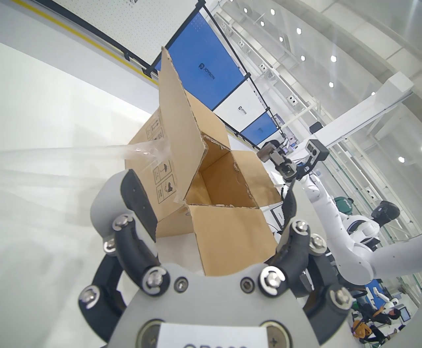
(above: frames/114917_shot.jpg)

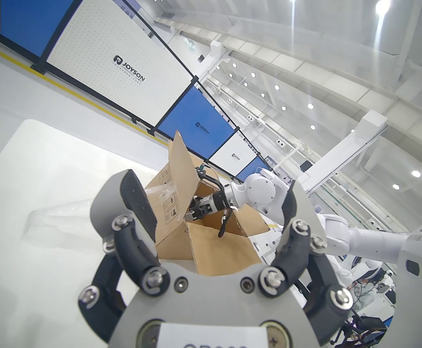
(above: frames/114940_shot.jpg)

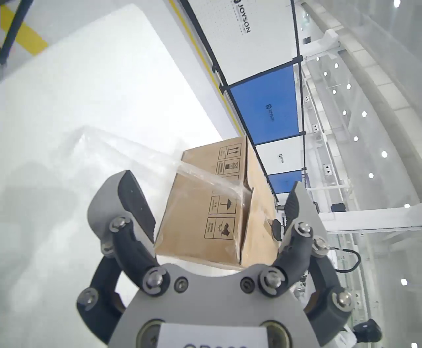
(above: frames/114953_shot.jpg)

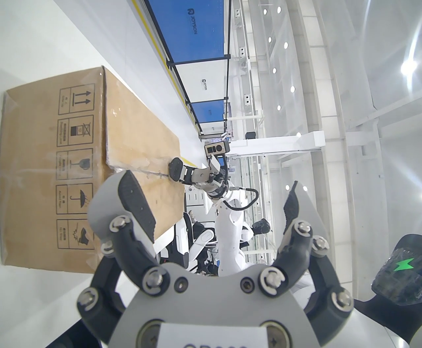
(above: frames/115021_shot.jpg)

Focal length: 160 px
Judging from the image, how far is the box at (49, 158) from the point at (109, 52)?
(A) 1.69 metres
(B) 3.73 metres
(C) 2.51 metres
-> (A)
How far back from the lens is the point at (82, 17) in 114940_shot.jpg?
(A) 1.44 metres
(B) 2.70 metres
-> (A)
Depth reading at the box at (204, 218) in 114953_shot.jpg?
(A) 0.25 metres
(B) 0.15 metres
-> (A)
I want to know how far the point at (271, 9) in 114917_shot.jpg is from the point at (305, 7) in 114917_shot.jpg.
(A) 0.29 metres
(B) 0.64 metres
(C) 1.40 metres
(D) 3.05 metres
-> (C)
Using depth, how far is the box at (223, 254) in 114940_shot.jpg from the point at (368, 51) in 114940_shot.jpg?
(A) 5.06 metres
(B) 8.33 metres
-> (B)
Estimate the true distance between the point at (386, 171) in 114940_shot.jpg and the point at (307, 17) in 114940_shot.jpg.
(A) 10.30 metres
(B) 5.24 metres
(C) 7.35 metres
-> (C)
